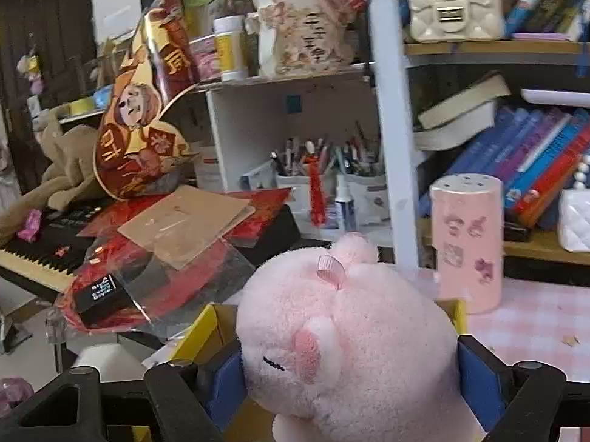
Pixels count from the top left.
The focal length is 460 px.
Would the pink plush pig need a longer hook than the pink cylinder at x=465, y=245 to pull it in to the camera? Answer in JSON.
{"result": "no"}
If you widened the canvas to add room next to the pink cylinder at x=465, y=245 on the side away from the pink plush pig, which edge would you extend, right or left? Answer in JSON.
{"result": "right"}
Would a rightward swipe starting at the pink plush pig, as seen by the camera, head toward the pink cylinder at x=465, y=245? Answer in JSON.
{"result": "yes"}
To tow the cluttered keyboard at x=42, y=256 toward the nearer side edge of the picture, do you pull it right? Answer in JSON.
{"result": "no"}
